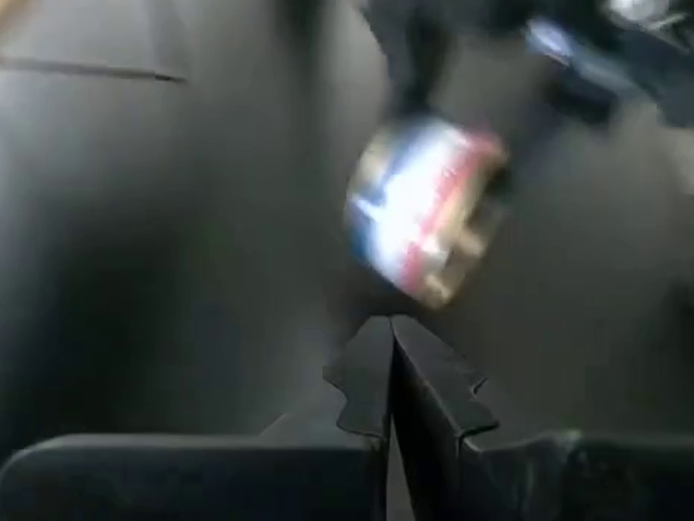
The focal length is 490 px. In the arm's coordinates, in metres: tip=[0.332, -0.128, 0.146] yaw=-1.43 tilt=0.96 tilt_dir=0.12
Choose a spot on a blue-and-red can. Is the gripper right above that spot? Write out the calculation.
Blue-and-red can: pixel (424, 215)
Where the gripper would land: (361, 478)
Offset right in the picture ≈ 0.025 m
Offset up in the picture ≈ 0.087 m
Picture right, in the arm's axes = (cos(yaw), sin(yaw)) = (cos(-1.43), sin(-1.43)) = (0.140, -0.990)
Picture up, in the arm's axes = (-sin(yaw), cos(yaw)) = (0.990, 0.140)
Move = offset right * picture right + offset up * picture up = 0.025 * (0.140, -0.990) + 0.087 * (0.990, 0.140) = (0.090, -0.013) m
Goal = tip + move = (0.332, -0.128) + (0.090, -0.013) = (0.422, -0.141) m
Length of the move = sqrt(0.090^2 + (-0.013)^2) = 0.091 m
Lined up (within 0.02 m)? 0.091 >= 0.02, so no
